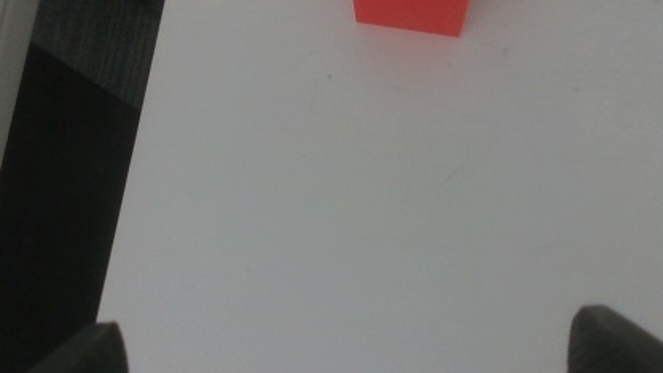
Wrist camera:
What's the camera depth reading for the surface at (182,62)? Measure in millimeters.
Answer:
358mm
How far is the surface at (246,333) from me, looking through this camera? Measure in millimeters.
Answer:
336mm
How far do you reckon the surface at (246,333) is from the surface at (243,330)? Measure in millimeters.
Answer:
2mm
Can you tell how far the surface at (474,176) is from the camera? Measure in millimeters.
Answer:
333mm
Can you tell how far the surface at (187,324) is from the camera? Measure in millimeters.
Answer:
340mm
